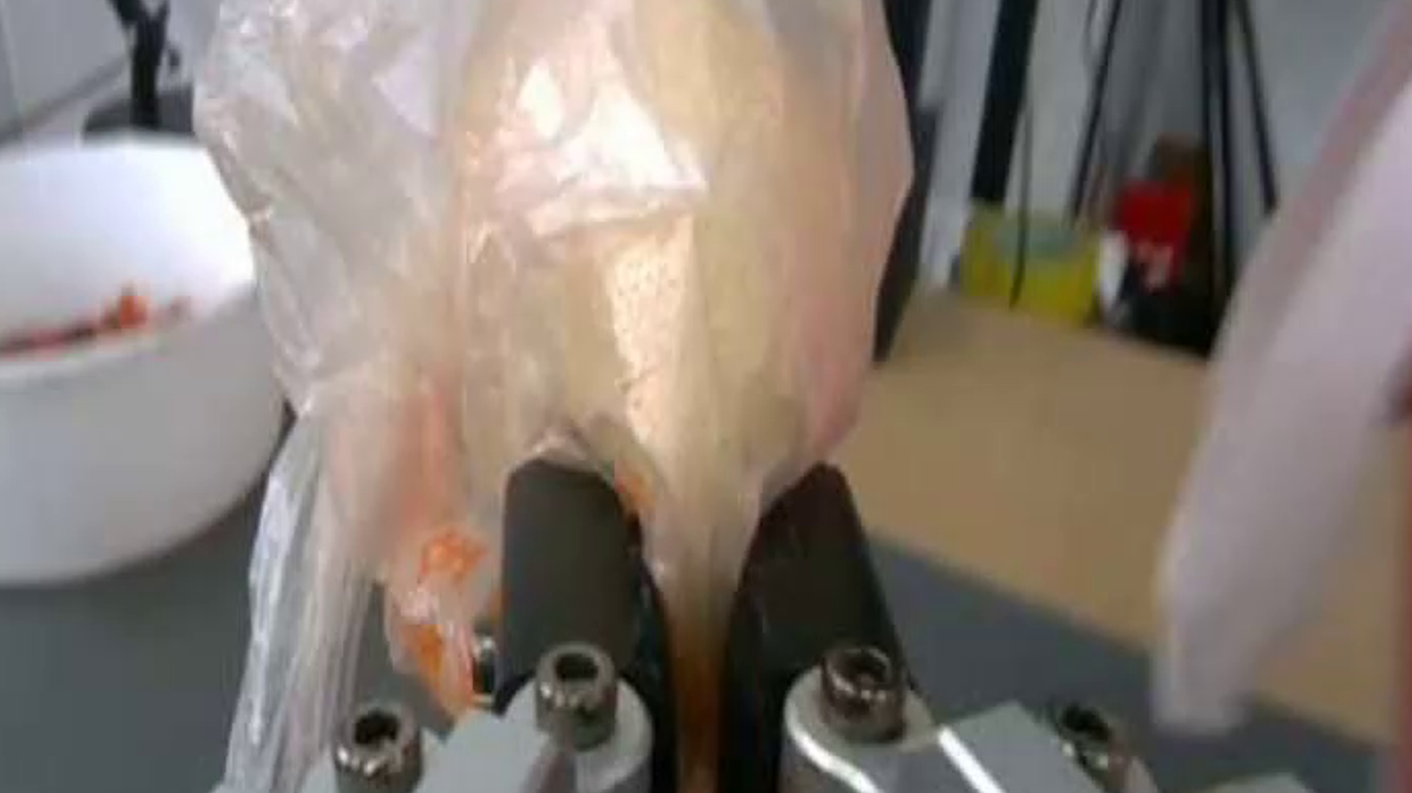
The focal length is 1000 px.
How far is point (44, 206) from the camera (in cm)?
55.2
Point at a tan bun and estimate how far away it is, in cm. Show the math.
Location: (568, 159)
Endpoints: (464, 356), (811, 348)
Size in pixels = sqrt((811 - 464)^2 + (356 - 348)^2) = 347 px
True size: about 4.1 cm
Depth = focal length * true size / size in pixels = 1000 * 4.1 / 347 = 11.8 cm
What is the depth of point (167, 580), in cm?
44.8
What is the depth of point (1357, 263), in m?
0.12
